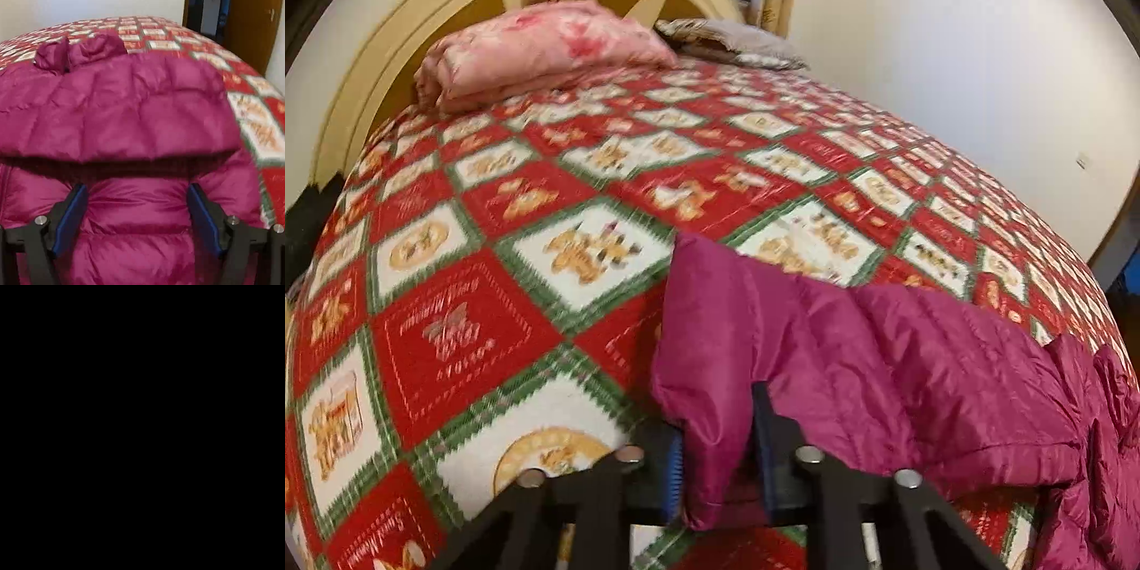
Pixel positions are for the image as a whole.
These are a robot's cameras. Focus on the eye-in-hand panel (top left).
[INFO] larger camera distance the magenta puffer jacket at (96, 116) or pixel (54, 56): pixel (54, 56)
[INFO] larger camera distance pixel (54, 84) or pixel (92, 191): pixel (54, 84)
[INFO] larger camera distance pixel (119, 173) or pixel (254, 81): pixel (254, 81)
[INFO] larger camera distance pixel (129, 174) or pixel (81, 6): pixel (81, 6)
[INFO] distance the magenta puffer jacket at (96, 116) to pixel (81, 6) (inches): 77
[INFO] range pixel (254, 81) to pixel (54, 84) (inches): 14
